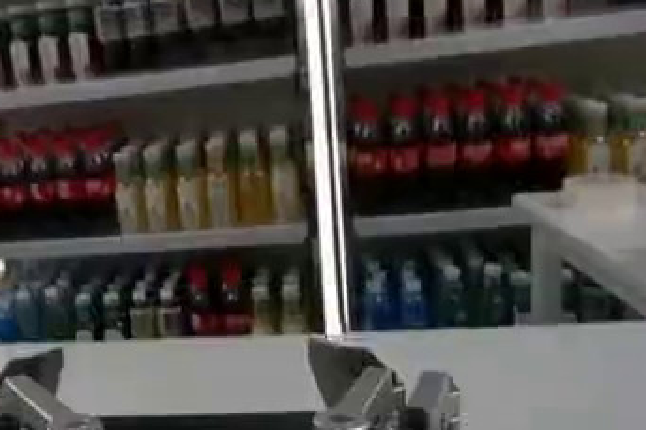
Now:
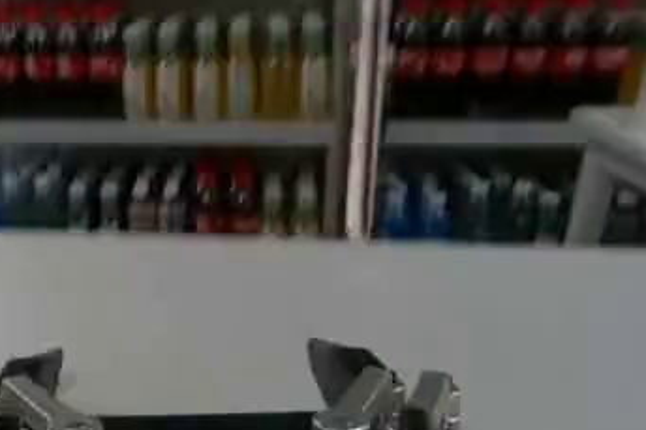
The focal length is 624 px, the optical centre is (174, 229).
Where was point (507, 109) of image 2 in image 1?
[465, 198]
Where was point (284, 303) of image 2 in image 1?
[174, 392]
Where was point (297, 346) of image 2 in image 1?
out of view
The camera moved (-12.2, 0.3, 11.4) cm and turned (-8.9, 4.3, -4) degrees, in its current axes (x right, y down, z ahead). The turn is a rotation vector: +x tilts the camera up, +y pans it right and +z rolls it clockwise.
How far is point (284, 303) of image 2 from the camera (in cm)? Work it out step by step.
In image 1: (174, 392)
Lens distortion: small
Corrected for the turn = (174, 392) rotated by (8.9, -4.3, 4) degrees = (120, 290)
Parallax in x = 120 - 284 = -164 px
Pixels from centre = 120 - 174 = -54 px
Depth = (focal length * move right - pixels from centre * move ahead) / parallax = (624 * (-12.2) - (-54) * 11.4) / (-164) = (-7612.8 - (-615.6)) / (-164) = -6997.2 / (-164) = 42.7 cm
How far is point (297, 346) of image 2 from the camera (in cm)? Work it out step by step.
In image 1: out of view, so can't triangulate
Estimated depth ~ 37.7 cm
